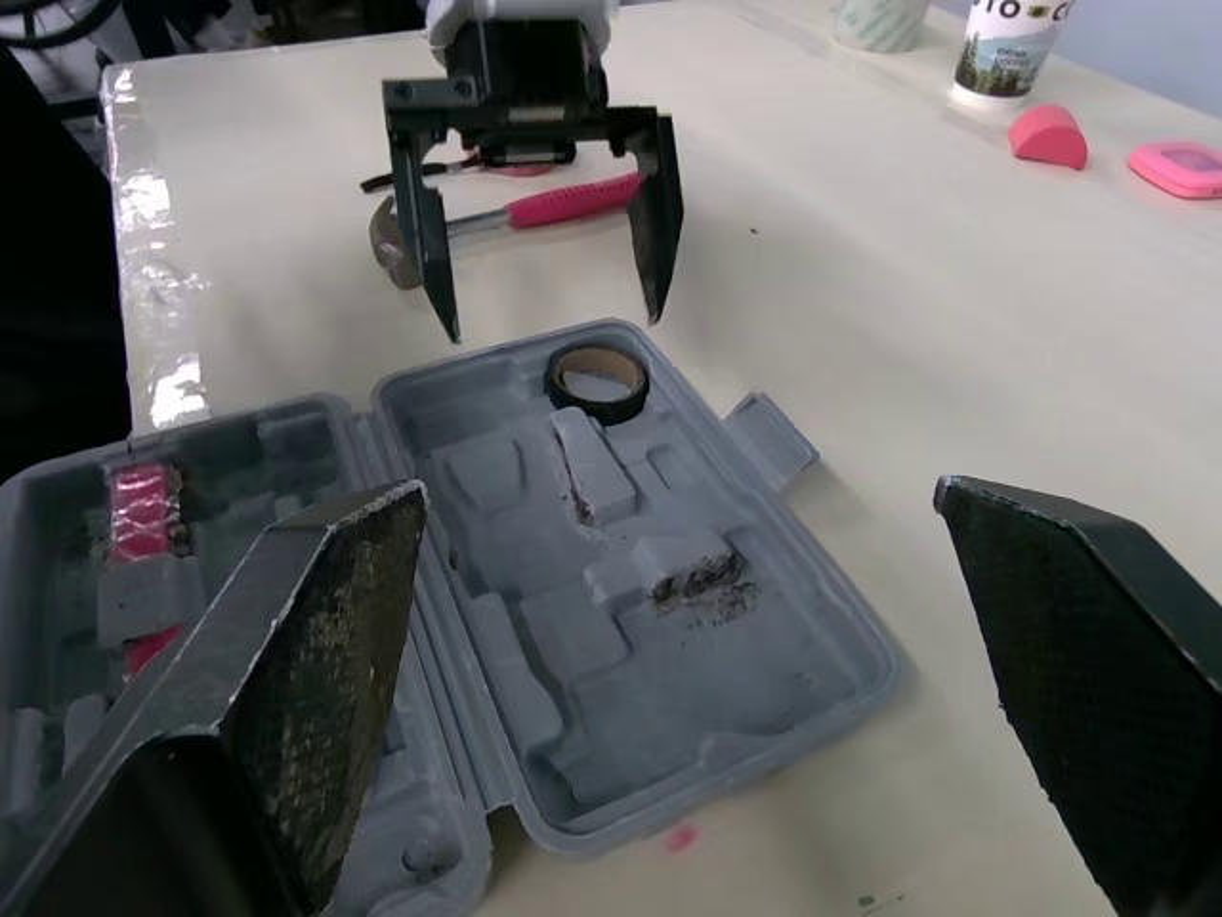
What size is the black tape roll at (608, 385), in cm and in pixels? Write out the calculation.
Physical size ≈ 4.3 cm
Edges: (549, 366), (645, 398)
Apparent size = √((645 − 549)² + (398 − 366)²) = 101 px
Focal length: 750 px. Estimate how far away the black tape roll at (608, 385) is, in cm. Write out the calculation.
Depth = focal length × physical size ÷ apparent size = 750 × 4.3 ÷ 101 = 31.9 cm
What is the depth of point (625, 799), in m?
0.194
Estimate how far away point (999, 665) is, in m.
0.088
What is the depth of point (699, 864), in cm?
19.9
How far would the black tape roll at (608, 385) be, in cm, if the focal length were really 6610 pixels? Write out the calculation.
Depth = focal length × physical size ÷ apparent size = 6610 × 4.3 ÷ 101 = 281.4 cm
